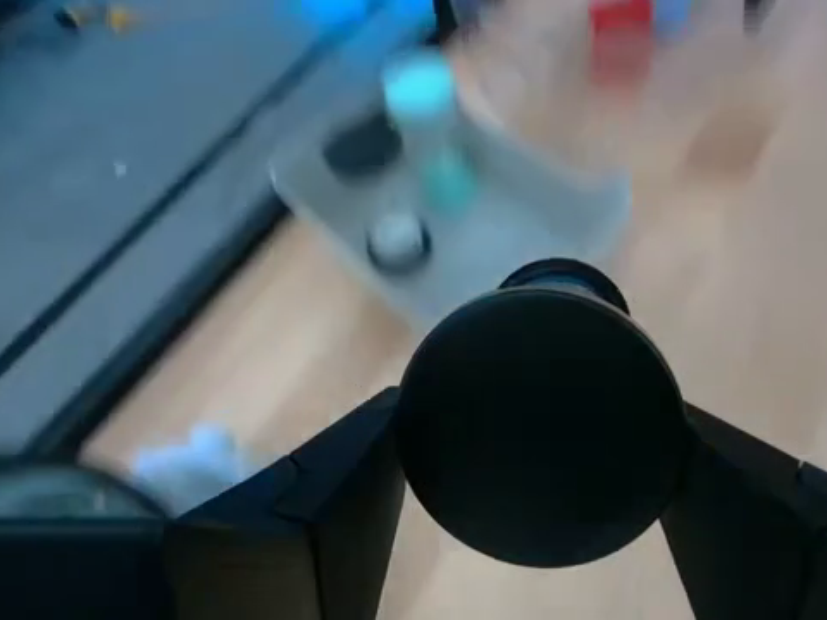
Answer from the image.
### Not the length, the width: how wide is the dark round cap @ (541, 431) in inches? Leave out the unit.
1.8

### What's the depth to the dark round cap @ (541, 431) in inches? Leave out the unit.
3.5

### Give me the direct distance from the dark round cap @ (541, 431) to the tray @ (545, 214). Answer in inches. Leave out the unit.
12.4

